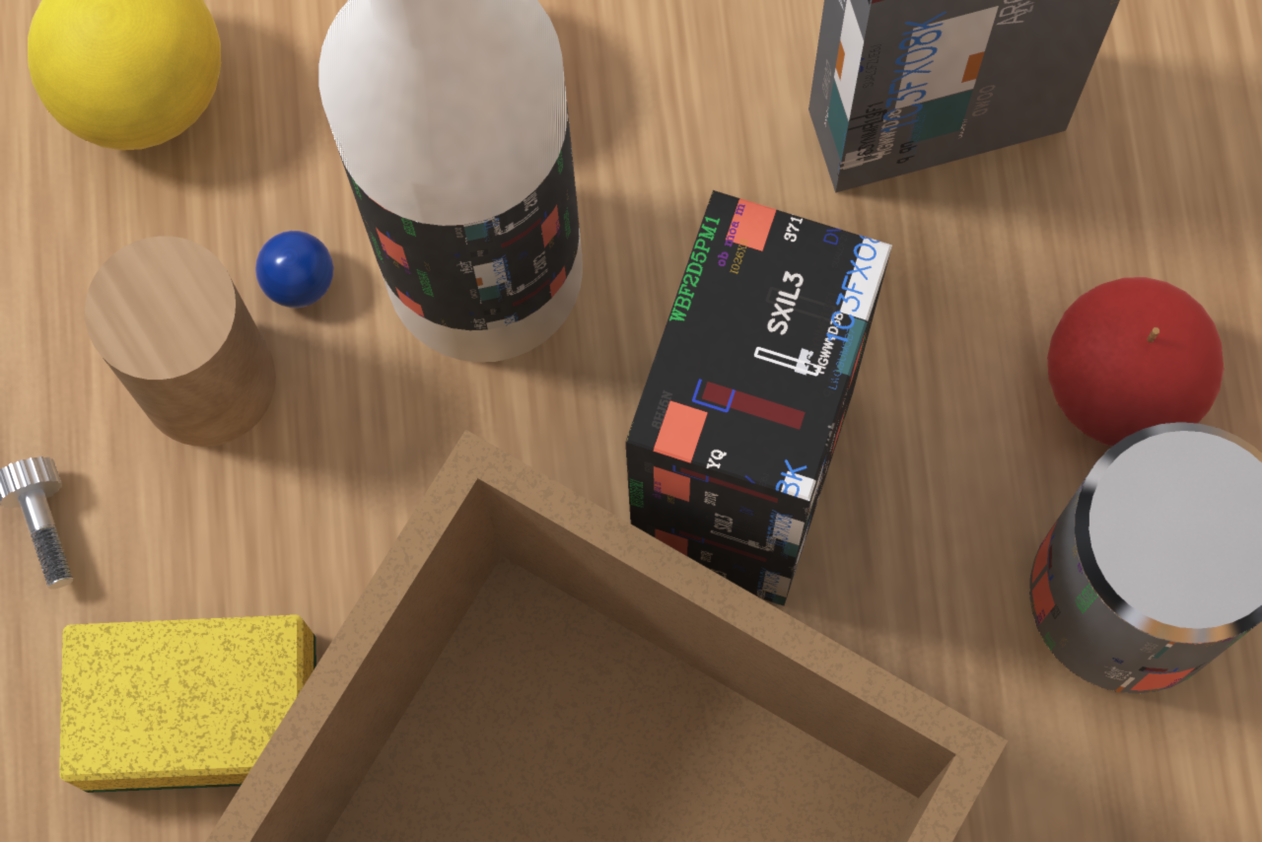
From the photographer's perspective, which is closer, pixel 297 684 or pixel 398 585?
pixel 398 585

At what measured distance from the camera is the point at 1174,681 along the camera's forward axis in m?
0.858

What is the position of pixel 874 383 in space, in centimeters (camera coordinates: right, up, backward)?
(9.2, 1.4, -91.1)

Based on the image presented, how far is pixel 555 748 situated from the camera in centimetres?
87.2

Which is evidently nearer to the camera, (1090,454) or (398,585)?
(398,585)

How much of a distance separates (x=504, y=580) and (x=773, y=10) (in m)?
0.253

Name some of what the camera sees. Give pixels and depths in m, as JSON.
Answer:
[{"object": "ball", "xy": [124, 67], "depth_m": 0.878}, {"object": "can", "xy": [1154, 559], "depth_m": 0.779}]

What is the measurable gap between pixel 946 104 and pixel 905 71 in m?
0.045

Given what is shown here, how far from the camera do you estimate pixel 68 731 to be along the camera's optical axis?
84.3cm

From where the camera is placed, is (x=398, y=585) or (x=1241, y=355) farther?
(x=1241, y=355)

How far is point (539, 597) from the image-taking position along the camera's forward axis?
0.887 m

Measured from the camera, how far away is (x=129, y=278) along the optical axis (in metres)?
0.832

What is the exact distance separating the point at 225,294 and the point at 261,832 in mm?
190

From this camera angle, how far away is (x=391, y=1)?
2.192ft

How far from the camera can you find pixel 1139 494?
2.574 feet

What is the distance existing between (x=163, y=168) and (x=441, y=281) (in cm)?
17.0

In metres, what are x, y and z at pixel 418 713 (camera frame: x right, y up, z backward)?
(-0.077, -0.107, -0.876)

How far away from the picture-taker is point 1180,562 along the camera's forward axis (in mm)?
778
